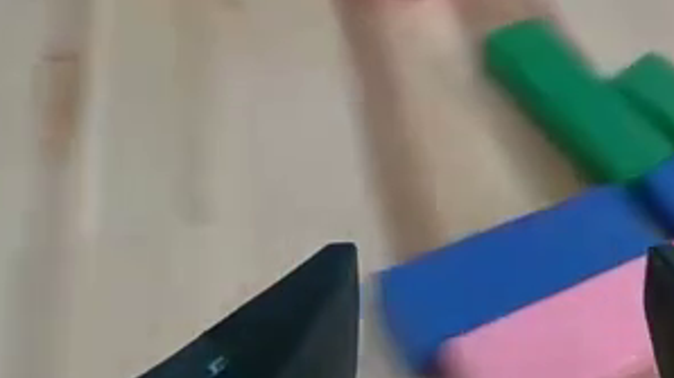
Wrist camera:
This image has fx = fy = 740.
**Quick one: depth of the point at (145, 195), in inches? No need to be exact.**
The depth is 9 in.

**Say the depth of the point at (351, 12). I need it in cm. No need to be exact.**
Somewhere near 28 cm.

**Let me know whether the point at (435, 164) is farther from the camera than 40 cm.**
nope

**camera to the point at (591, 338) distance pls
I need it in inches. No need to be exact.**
The point at (591, 338) sits about 7 in away.

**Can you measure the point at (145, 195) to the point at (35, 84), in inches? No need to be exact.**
Approximately 3 in.

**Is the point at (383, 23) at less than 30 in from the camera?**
yep

